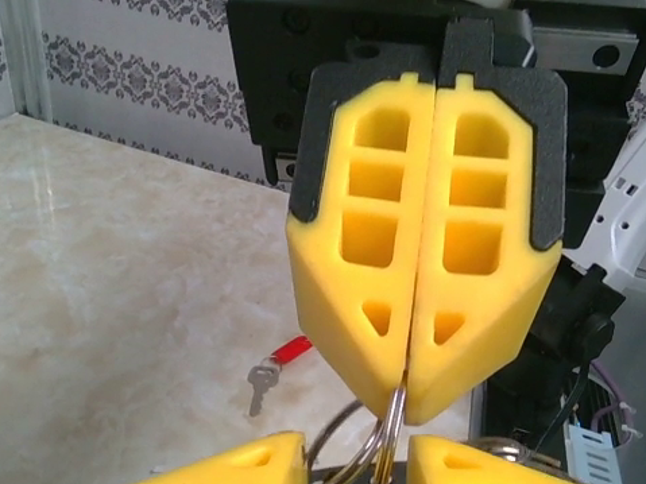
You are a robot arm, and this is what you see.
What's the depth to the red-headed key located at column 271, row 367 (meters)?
0.465 meters, roughly.
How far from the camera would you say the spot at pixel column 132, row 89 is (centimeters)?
Depth: 82.4 centimeters.
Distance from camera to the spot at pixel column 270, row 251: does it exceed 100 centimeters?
nope
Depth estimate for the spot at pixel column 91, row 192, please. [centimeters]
Roughly 66.3 centimeters from the viewpoint.
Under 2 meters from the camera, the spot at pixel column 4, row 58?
yep
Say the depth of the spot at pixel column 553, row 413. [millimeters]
Looks like 451 millimeters.
